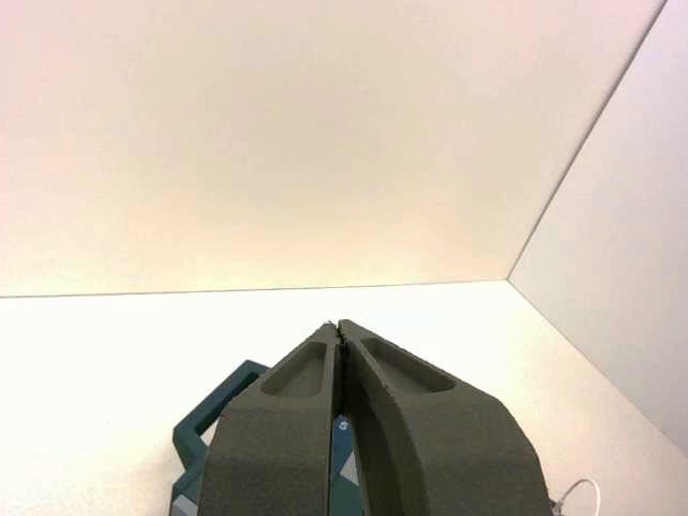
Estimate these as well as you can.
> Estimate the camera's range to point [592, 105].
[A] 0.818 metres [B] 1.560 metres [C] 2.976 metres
A
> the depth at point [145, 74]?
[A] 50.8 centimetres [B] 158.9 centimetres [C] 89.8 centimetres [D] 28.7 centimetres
A
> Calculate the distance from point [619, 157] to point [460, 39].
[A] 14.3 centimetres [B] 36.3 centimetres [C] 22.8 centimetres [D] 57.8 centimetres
B
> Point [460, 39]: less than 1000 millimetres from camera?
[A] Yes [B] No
A
